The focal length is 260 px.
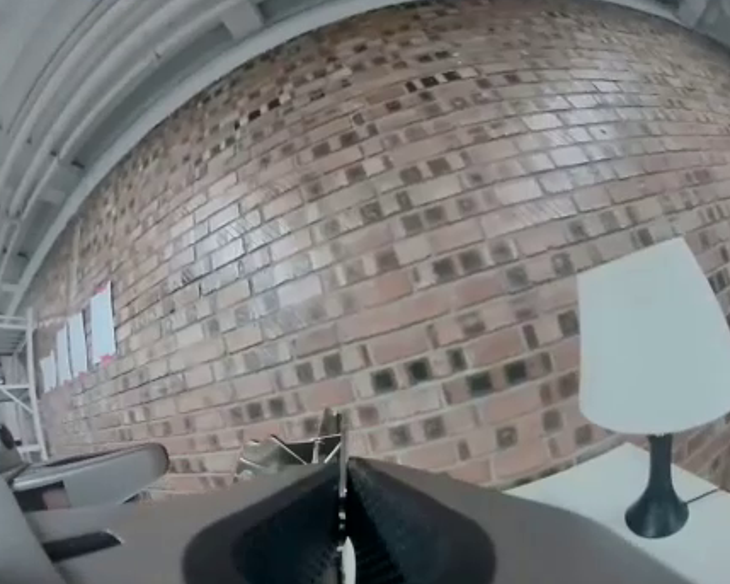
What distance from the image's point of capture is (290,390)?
1.726ft

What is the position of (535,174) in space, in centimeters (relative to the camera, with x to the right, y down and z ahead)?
(38.4, -27.4, 51.2)

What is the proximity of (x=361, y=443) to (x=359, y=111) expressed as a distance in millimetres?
816

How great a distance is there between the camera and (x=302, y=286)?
1.863 feet

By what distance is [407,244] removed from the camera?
1.767ft

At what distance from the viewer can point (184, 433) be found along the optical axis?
55.7 centimetres

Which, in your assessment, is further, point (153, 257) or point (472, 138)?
point (153, 257)

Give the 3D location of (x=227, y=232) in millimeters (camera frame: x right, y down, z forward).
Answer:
(-370, -170, 642)

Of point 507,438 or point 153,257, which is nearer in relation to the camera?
point 507,438

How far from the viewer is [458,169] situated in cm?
54.9

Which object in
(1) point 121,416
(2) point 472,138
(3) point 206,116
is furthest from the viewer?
(3) point 206,116

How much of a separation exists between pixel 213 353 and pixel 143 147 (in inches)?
41.46

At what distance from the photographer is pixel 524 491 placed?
0.35 meters

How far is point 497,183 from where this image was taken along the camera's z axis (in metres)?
0.53

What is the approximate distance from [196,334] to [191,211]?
38.4cm

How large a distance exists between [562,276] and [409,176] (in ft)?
1.28

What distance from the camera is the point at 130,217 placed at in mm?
779

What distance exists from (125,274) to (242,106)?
727 millimetres

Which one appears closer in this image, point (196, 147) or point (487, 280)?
point (487, 280)

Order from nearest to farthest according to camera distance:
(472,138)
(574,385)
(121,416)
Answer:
(574,385) < (472,138) < (121,416)

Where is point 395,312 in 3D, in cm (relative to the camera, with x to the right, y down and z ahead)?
(6.2, 4.1, 51.6)

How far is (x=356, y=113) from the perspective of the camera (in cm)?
63.4

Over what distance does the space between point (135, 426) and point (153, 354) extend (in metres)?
0.29
